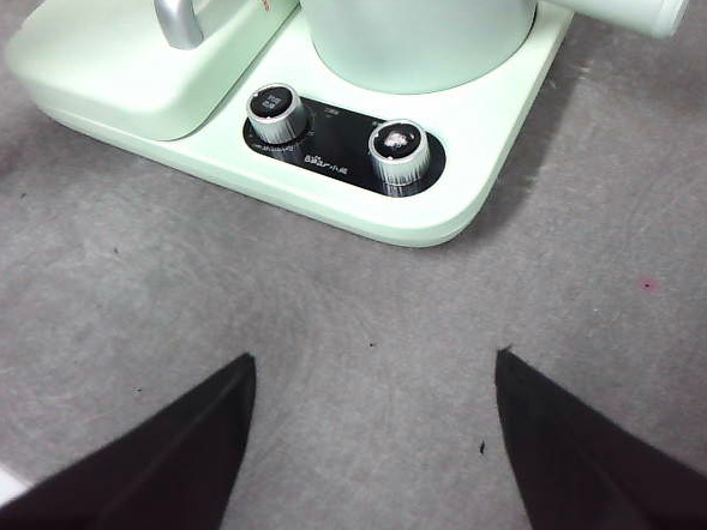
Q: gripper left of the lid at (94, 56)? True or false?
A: False
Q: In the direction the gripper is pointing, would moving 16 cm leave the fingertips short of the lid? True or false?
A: True
